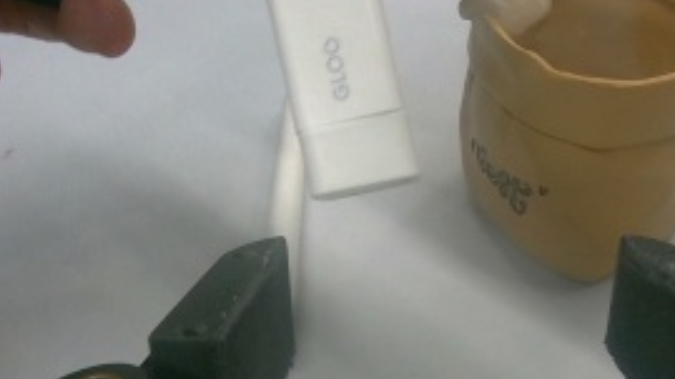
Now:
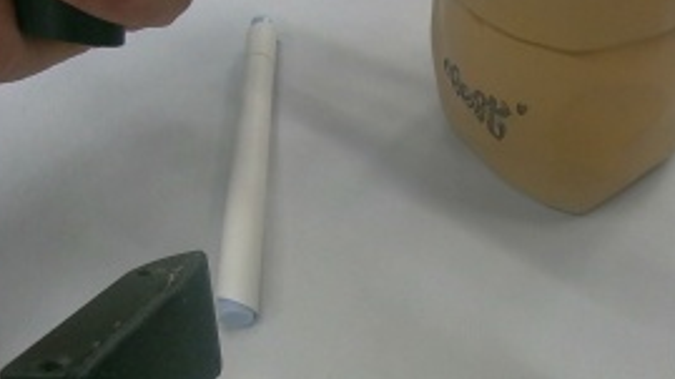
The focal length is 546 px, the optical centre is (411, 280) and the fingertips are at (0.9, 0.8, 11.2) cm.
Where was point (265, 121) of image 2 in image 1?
[298, 187]
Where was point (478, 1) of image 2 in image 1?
[509, 98]
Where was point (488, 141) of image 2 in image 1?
[509, 215]
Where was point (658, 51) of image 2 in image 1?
[666, 151]
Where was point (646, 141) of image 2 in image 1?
[652, 224]
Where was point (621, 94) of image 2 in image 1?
[632, 184]
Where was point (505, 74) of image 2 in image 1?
[530, 161]
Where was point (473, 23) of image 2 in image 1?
[502, 116]
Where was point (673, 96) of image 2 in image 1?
out of view
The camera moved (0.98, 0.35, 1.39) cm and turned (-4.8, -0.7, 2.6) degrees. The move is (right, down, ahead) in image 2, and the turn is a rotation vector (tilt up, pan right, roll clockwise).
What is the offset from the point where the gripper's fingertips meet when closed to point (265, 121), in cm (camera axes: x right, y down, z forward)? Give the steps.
In image 1: (298, 187)
Lens distortion: small
Corrected for the turn = (298, 187) rotated by (4.8, 0.7, -2.6) degrees = (298, 145)
Disparity in x = 298 − 265 = 33 px
Pixels from centre = 298 − 411 = -113 px
Depth = (focal length × move right − pixels from centre × move ahead) / disparity = (546 × 0.98 − (-113) × 1.39) / 33 = (535.08 − (-157.07)) / 33 = 692.15 / 33 = 21.0 cm
Right of the camera = (x − centre x) × depth / focal length = (265 − 411) × 21.0 / 546 = -5.6 cm
Down from the camera = (y − centre y) × depth / focal length = (121 − 280) × 21.0 / 546 = -6.1 cm
Offset = (right, down, depth) − fingertips = (-5.6, -6.1, 21.0) − (0.9, 0.8, 11.2) = (-6.5, -6.9, 9.8) cm
Between the fingers? no
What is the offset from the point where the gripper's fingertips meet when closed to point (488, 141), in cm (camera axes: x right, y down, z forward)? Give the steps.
In image 1: (509, 215)
Lens distortion: small
Corrected for the turn = (509, 215) rotated by (4.8, 0.7, -2.6) degrees = (513, 163)
Disparity in x = 513 − 488 = 25 px
Pixels from centre = 513 − 411 = 102 px
Depth = (focal length × move right − pixels from centre × move ahead) / disparity = (546 × 0.98 − 102 × 1.39) / 25 = (535.08 − 141.78) / 25 = 393.3 / 25 = 15.7 cm
Right of the camera = (x − centre x) × depth / focal length = (488 − 411) × 15.7 / 546 = 2.2 cm
Down from the camera = (y − centre y) × depth / focal length = (141 − 280) × 15.7 / 546 = -4.0 cm
Offset = (right, down, depth) − fingertips = (2.2, -4.0, 15.7) − (0.9, 0.8, 11.2) = (1.3, -4.8, 4.5) cm
Between the fingers? no
